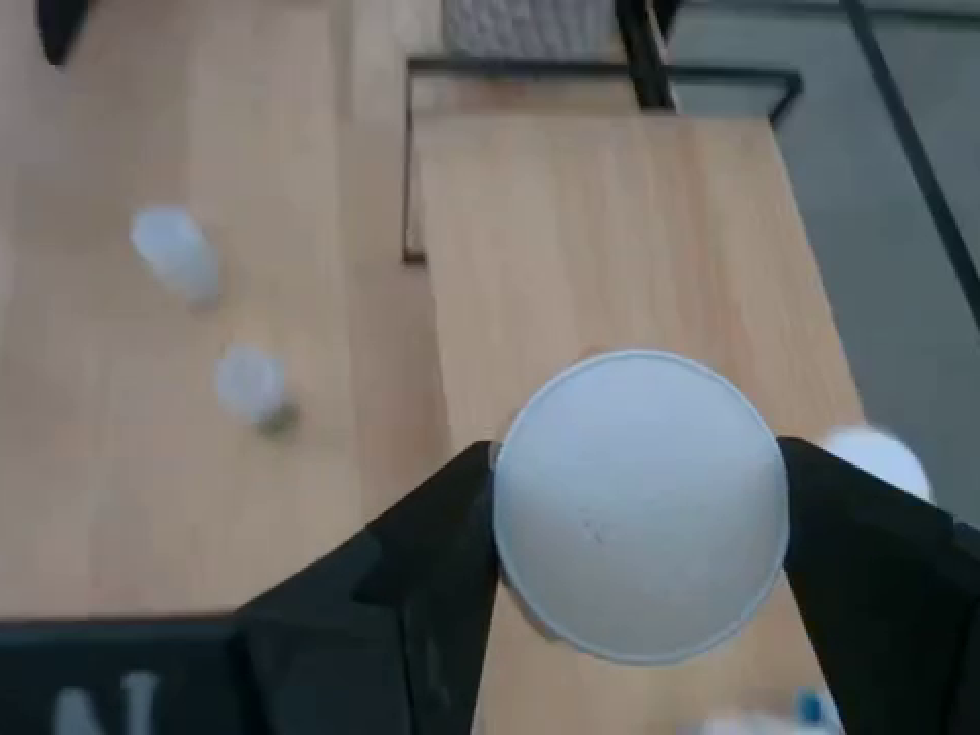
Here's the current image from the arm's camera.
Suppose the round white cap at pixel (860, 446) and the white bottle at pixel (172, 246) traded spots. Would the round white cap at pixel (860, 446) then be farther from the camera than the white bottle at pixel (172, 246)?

yes

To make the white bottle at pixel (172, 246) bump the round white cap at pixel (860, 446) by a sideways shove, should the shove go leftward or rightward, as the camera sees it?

rightward

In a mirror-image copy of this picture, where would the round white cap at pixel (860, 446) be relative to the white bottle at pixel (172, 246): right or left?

left

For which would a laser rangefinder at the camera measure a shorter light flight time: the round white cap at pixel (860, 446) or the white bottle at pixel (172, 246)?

the round white cap

